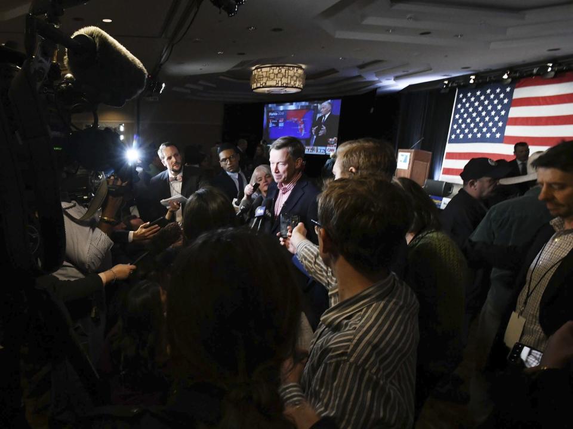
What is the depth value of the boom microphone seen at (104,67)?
approximately 108 cm

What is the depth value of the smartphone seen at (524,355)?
approximately 155 cm

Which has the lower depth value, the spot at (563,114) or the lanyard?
the lanyard

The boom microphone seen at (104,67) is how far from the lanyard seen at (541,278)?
approximately 175 cm

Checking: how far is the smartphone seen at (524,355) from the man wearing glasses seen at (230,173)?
approximately 300 cm

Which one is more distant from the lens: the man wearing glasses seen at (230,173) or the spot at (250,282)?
the man wearing glasses seen at (230,173)

